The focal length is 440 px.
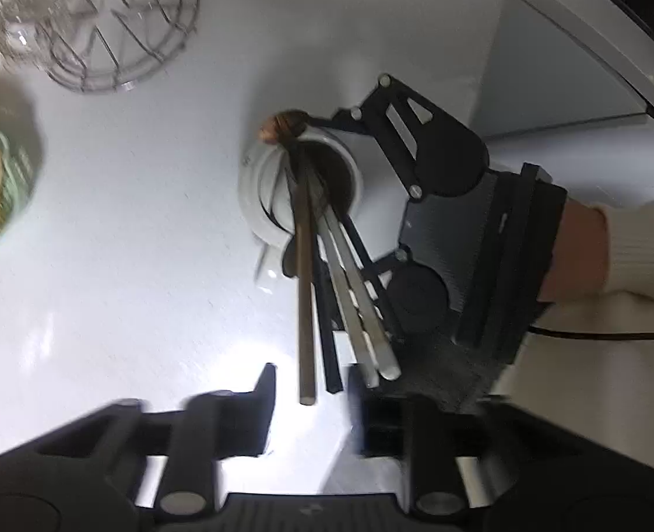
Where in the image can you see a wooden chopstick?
(303, 303)

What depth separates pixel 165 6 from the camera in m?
0.340

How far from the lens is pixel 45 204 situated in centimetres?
35.1

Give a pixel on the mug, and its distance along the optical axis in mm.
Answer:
(259, 210), 275 mm

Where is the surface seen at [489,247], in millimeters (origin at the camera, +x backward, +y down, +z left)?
(-196, -9, -76)

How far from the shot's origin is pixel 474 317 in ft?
0.668

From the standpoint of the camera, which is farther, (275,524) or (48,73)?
(48,73)

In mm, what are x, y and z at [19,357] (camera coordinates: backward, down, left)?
(-367, 94, 319)

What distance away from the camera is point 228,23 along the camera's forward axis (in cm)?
35.6

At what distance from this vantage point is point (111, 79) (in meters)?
0.344

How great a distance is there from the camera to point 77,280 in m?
0.368

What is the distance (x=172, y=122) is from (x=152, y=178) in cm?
5.4

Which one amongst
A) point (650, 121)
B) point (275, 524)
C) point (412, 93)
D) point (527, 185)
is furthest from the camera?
point (650, 121)

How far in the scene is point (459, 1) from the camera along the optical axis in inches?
15.36

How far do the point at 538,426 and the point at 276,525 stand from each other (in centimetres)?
6.0

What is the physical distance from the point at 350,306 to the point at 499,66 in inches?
24.21

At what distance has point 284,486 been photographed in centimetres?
43.8

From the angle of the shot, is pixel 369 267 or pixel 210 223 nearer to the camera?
pixel 369 267

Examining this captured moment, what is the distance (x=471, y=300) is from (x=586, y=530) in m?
0.161
